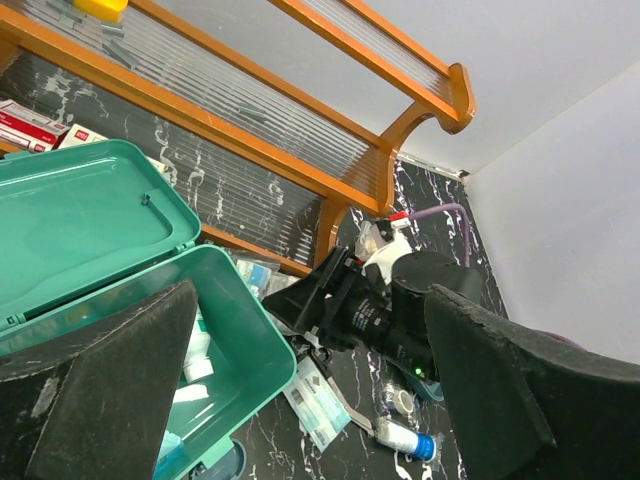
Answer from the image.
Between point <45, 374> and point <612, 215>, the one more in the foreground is point <45, 374>.
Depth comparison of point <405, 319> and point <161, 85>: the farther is point <161, 85>.
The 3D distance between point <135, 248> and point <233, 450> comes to 8 inches.
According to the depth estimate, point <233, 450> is 13 inches from the camera.
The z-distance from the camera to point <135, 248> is 14 inches.
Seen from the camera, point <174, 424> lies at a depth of 16 inches.
